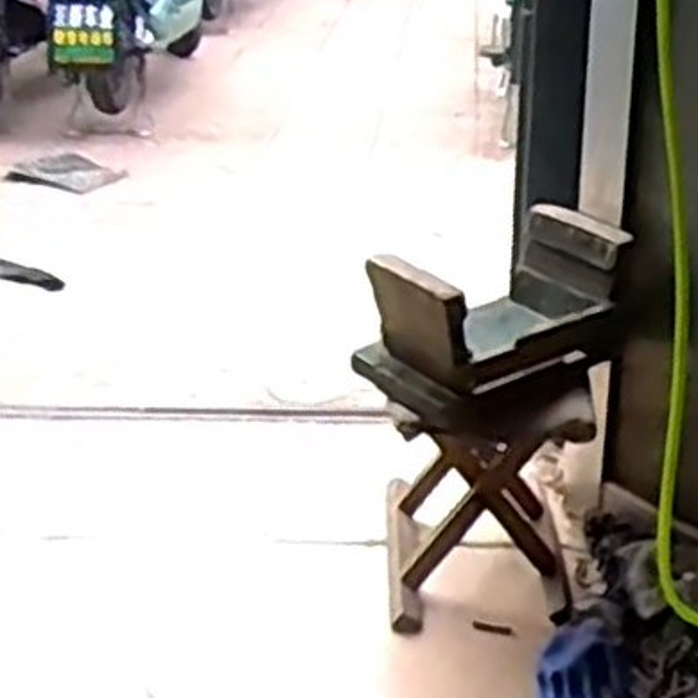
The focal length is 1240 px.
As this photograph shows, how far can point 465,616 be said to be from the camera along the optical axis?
4.836 feet

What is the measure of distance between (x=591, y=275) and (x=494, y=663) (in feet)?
1.493

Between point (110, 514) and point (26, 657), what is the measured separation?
262 mm

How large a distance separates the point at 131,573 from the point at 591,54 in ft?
2.816

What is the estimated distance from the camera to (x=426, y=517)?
1633mm

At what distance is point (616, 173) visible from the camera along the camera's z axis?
4.634 ft

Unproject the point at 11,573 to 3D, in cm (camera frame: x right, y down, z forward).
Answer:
(-42.9, 28.5, 163.2)

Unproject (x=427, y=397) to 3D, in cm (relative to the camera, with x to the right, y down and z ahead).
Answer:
(8.3, 5.0, 129.3)

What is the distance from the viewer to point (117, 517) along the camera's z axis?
1712 mm

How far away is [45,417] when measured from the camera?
1.892 meters

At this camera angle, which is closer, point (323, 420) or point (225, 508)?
point (225, 508)

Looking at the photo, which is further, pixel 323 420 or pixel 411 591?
pixel 323 420

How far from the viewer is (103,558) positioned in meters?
1.645

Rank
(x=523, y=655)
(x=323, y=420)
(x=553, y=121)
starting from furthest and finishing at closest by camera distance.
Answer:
1. (x=323, y=420)
2. (x=553, y=121)
3. (x=523, y=655)

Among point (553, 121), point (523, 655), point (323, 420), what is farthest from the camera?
point (323, 420)

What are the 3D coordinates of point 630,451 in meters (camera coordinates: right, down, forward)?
(0.354, 0.128, 1.541)

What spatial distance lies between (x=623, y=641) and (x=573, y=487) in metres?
0.284

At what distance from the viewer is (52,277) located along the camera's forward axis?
2.589 meters

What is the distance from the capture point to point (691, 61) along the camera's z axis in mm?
1230

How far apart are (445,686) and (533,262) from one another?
19.57 inches

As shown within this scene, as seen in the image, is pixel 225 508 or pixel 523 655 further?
pixel 225 508

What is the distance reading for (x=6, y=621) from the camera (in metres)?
1.565

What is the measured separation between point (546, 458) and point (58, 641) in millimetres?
675
